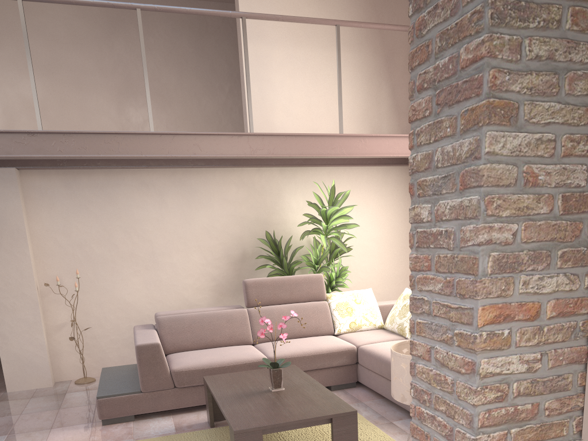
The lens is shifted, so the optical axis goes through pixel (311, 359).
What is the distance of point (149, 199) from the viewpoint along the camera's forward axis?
519 centimetres

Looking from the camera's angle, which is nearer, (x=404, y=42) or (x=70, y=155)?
(x=70, y=155)

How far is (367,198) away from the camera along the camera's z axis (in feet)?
19.4

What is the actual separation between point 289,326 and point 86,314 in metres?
2.11

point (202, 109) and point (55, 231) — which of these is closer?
point (55, 231)

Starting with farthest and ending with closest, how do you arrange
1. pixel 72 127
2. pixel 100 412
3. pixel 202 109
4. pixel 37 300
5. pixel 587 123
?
pixel 202 109, pixel 72 127, pixel 37 300, pixel 100 412, pixel 587 123

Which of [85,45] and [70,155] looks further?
[85,45]

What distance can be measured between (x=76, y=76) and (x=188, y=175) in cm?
248

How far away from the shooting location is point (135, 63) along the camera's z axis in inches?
255

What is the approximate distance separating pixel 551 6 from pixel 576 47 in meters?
0.13

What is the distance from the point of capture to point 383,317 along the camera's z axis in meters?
5.23

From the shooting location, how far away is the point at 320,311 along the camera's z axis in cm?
492

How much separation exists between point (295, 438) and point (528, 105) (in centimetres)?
250

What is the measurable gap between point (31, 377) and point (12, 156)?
2.01m

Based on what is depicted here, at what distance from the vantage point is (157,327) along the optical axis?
14.7ft

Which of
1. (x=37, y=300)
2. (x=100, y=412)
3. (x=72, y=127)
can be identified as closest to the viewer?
(x=100, y=412)

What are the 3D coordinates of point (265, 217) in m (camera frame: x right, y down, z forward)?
(-0.50, -1.52, 5.60)

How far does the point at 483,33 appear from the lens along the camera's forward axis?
4.35 feet

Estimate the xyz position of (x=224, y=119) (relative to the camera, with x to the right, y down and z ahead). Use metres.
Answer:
(-1.16, -3.21, 6.96)

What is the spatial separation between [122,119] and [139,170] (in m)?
2.00

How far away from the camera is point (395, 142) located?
516cm

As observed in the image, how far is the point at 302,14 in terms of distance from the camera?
17.7 feet

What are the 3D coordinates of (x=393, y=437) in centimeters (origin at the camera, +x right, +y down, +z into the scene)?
(53, 51, 341)
